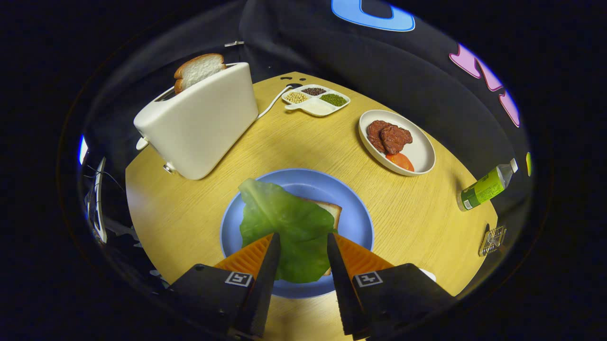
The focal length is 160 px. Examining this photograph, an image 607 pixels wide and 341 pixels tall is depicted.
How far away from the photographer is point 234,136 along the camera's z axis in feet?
0.850

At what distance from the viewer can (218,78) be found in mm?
149

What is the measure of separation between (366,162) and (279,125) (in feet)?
0.664

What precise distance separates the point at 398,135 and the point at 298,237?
1.030 ft

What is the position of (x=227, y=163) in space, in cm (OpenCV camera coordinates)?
(-14.7, -2.9, 26.0)

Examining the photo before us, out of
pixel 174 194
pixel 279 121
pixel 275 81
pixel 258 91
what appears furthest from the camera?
pixel 275 81

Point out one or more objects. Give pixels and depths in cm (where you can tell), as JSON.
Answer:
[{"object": "green bottle", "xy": [486, 188]}, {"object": "white toaster", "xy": [199, 125], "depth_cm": 16.9}, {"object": "white oval tray", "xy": [422, 151], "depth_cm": 30.5}, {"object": "large green leaf", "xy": [284, 222], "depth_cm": 14.5}, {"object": "blue plate", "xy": [353, 203], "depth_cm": 21.2}]

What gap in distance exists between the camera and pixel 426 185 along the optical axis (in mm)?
264

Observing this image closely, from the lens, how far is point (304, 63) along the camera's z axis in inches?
20.16

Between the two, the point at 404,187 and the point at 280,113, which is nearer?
the point at 404,187

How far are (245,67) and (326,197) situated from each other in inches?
11.24

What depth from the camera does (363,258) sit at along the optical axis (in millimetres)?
94

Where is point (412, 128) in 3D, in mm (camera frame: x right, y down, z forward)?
(283, -149, 330)

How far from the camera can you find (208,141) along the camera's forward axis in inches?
7.98

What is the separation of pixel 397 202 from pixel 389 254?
104 mm

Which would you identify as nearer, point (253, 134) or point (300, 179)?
point (300, 179)

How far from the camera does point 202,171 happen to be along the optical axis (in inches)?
8.59

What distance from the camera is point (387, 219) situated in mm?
223
